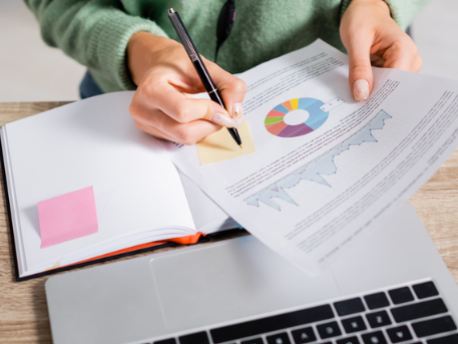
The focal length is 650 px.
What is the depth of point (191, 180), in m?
0.541
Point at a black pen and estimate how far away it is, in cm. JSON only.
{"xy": [199, 65], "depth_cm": 56.5}
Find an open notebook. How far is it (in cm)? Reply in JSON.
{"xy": [94, 188], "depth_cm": 53.5}
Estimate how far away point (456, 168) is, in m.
0.564
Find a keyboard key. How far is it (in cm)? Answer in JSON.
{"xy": [272, 324], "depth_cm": 45.1}
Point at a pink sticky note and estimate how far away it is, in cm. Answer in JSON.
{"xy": [67, 217], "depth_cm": 52.0}
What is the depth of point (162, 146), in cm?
57.1
